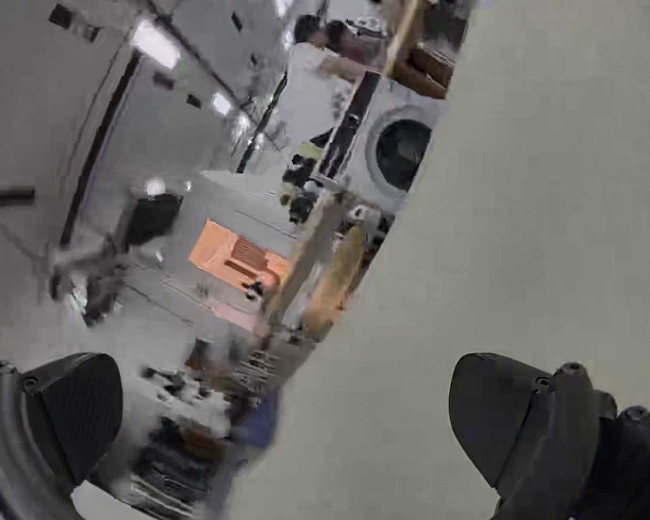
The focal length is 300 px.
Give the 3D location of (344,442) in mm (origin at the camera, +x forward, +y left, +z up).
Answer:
(501, -47, -343)

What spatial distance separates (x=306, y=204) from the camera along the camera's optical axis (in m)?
2.725

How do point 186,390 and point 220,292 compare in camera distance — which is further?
point 220,292

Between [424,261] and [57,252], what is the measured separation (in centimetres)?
443.9

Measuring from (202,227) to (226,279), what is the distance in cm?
130.0

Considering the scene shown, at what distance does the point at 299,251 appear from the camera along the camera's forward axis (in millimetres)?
1487

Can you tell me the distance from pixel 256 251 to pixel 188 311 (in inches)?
78.48

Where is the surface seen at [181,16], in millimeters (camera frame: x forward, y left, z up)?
(4570, 3115, 5458)

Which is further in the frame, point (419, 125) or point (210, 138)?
point (210, 138)

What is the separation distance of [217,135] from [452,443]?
9.544 meters

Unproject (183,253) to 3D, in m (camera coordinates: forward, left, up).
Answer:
(6.154, 3.154, 0.083)

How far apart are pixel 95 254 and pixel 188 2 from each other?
594.5cm

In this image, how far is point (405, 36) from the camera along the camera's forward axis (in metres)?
1.153

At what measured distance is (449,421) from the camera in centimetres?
32.6

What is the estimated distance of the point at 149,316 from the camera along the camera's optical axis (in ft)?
17.856

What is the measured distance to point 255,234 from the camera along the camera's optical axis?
6.199 meters

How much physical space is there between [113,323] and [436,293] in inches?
239.78

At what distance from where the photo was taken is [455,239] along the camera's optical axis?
1.722 feet

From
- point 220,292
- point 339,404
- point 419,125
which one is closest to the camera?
point 339,404

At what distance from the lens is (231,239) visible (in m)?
6.390

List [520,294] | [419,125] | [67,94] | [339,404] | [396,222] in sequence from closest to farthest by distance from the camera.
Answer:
[520,294] → [339,404] → [396,222] → [419,125] → [67,94]

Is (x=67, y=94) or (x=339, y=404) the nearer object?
(x=339, y=404)

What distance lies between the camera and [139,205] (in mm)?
4460
